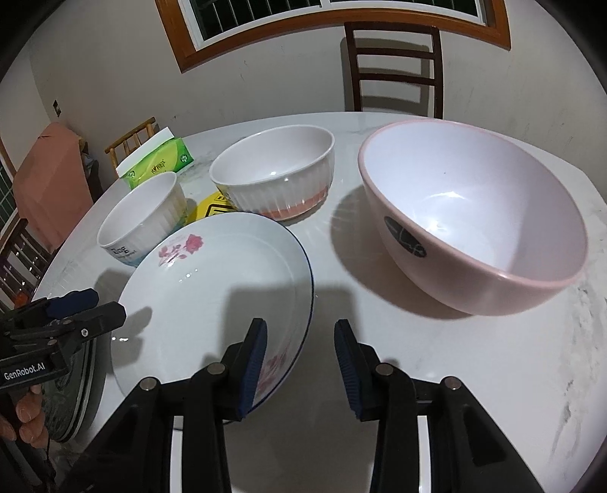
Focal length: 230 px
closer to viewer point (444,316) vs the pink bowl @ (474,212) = point (444,316)
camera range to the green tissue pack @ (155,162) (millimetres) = 337
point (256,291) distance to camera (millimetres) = 173
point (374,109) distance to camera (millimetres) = 803
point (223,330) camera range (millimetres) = 157
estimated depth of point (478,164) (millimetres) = 132
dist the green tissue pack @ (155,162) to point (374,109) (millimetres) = 881
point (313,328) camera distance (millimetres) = 147
